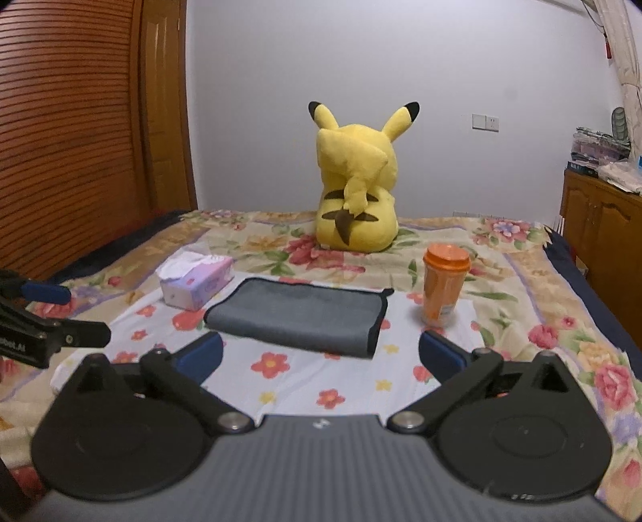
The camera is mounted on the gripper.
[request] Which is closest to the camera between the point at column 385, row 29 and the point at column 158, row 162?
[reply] the point at column 385, row 29
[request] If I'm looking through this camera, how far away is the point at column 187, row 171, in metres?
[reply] 1.92 metres
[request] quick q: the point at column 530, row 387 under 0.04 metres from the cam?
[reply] no
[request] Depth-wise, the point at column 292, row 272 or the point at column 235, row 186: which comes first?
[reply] the point at column 292, row 272
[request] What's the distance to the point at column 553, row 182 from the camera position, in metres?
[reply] 1.40 metres
